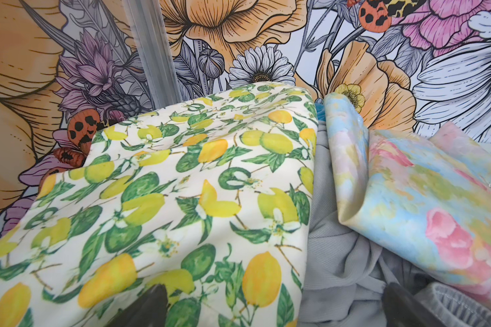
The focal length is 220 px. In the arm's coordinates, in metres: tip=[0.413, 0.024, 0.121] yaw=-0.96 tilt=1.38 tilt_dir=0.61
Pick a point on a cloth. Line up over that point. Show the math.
Cloth: pixel (184, 209)
Where the gripper would land: (273, 316)
Offset right in the image ~ -0.049 m
Offset up in the image ~ 0.040 m
Image right, in the arm's axes = (cos(yaw), sin(yaw)) = (cos(-0.96), sin(-0.96)) = (0.574, -0.819)
Image up, in the arm's axes = (-sin(yaw), cos(yaw)) = (0.819, 0.574)
Move = offset right * image right + offset up * image up = -0.049 * (0.574, -0.819) + 0.040 * (0.819, 0.574) = (0.005, 0.063) m
Target = tip + move = (0.413, 0.024) + (0.005, 0.063) = (0.418, 0.087) m
Distance to move = sqrt(0.005**2 + 0.063**2) = 0.063 m
Lined up already (within 0.02 m)? 0.063 >= 0.02, so no
